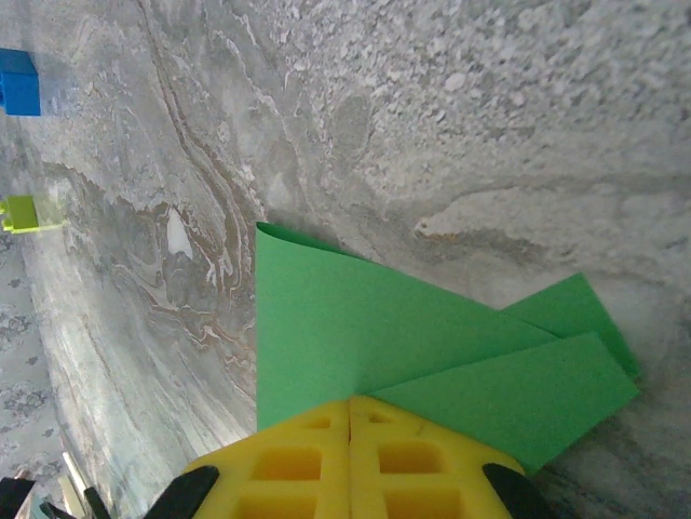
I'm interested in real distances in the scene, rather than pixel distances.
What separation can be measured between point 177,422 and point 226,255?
112 millimetres

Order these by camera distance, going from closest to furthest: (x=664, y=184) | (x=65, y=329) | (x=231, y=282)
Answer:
(x=664, y=184) < (x=231, y=282) < (x=65, y=329)

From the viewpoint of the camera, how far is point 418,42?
67mm

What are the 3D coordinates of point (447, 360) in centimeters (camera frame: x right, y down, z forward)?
(1.8, 1.8, 7.4)

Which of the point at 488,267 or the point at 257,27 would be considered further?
the point at 257,27

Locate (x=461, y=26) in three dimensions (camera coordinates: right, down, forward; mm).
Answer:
(17, -34, 61)

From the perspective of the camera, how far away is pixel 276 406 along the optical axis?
0.386 ft

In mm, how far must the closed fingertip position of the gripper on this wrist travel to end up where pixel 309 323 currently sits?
24

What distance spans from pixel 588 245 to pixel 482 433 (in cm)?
3.5

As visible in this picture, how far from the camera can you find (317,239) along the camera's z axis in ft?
0.312

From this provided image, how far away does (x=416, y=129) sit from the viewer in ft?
0.232

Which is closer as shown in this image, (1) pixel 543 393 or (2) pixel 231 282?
(1) pixel 543 393

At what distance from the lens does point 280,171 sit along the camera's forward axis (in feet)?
0.330

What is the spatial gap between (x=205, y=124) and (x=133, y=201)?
80 mm

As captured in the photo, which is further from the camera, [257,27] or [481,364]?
[257,27]

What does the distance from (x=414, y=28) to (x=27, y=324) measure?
707mm

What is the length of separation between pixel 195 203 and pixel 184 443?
0.401 ft

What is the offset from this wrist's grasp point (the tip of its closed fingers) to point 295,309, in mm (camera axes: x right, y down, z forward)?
(-14, -23, 9)

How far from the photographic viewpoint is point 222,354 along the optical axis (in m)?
0.144

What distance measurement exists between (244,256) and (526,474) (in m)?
0.087

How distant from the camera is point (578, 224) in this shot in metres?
0.055

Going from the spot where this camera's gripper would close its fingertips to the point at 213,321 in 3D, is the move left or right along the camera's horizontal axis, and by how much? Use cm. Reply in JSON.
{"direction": "left", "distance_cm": 4.7}

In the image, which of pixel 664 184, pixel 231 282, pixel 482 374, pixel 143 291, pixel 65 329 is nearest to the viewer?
pixel 664 184

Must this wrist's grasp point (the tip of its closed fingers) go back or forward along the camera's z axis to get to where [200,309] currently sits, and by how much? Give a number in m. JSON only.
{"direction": "forward", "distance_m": 0.058}

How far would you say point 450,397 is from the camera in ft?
0.240

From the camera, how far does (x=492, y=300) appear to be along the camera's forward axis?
0.217 feet

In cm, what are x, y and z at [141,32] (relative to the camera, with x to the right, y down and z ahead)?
(-7.1, -7.8, 14.4)
